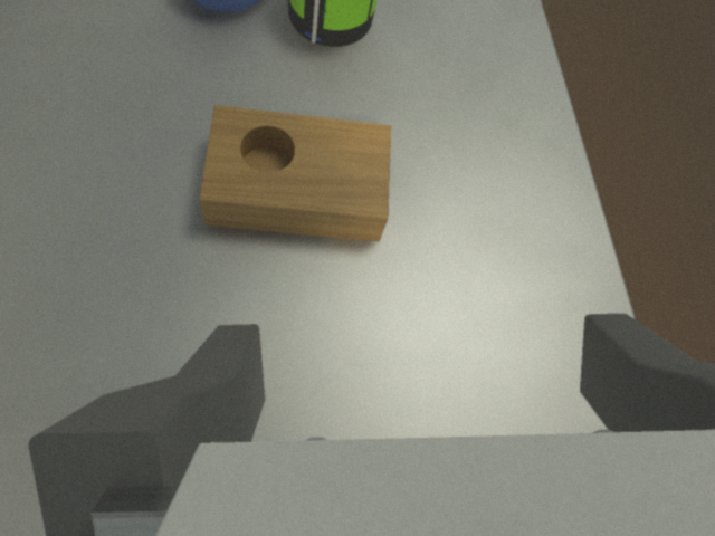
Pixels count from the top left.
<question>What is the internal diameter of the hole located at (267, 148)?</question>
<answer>24 mm.</answer>
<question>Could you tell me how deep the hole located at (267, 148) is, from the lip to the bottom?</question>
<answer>16 mm.</answer>
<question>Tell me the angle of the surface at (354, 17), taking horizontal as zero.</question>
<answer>90°.</answer>
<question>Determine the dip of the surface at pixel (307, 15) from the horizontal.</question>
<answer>90°.</answer>
